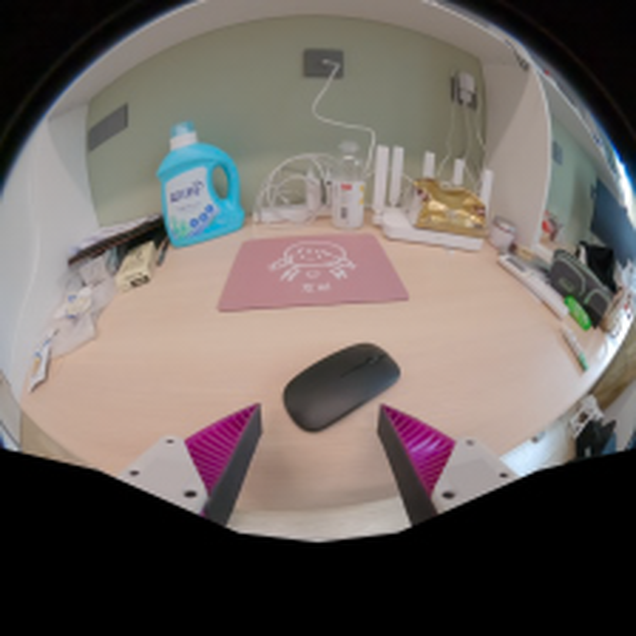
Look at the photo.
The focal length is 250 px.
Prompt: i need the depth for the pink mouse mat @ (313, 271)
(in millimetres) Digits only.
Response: 372

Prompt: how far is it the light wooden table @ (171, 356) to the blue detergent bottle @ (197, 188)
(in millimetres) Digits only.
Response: 343

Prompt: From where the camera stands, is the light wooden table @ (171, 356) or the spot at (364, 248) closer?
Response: light wooden table @ (171, 356)

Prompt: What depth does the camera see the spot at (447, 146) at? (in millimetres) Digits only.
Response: 462

